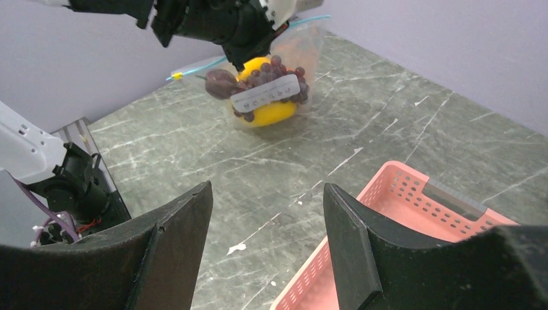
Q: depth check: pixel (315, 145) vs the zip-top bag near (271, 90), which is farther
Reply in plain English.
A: Pixel (315, 145) is deeper.
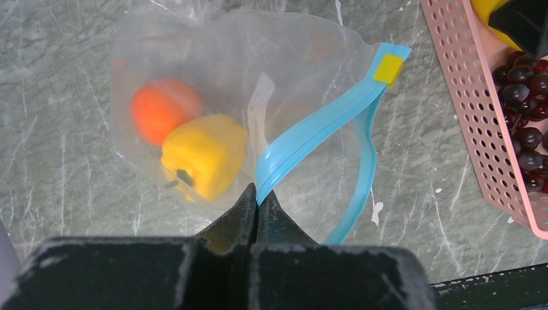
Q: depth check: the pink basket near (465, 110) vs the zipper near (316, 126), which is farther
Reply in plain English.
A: The pink basket is deeper.
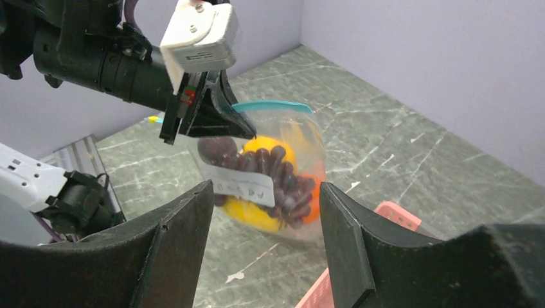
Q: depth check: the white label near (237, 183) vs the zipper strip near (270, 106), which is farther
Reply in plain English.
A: The white label is deeper.
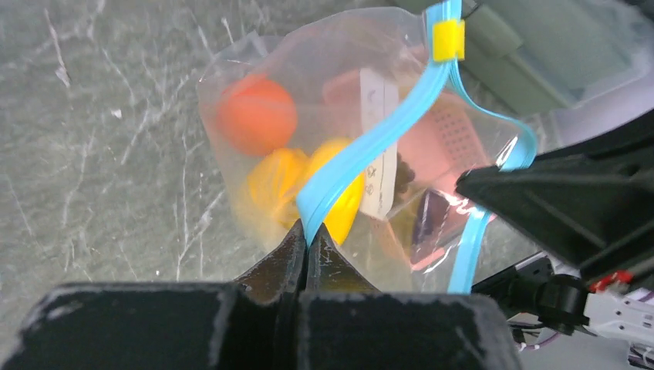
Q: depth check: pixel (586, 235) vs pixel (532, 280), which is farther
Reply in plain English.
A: Pixel (532, 280) is deeper.
